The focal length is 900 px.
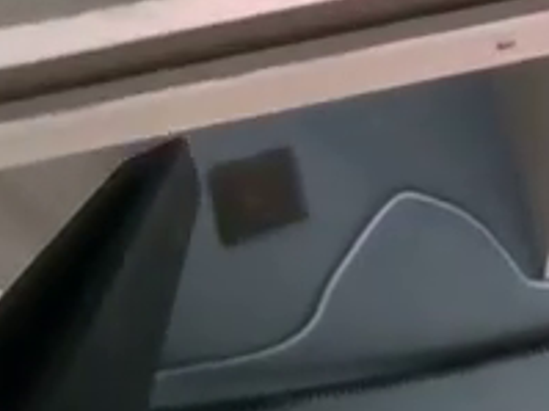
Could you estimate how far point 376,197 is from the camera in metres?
1.145

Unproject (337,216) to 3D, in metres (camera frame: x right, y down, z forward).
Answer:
(0.084, 0.014, 1.143)

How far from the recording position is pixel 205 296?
3.731 feet

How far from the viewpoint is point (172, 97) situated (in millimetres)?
531

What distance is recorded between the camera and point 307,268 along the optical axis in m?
1.122

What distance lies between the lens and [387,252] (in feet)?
3.717

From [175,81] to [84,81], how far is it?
50 millimetres

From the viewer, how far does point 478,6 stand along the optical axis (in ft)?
1.672

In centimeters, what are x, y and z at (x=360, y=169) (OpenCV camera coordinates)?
(11.4, -4.6, 116.5)

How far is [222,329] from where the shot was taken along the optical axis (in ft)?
3.640

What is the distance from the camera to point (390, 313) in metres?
1.099

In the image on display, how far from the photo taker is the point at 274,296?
43.88 inches

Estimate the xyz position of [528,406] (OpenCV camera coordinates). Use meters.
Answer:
(0.305, 0.244, 1.044)
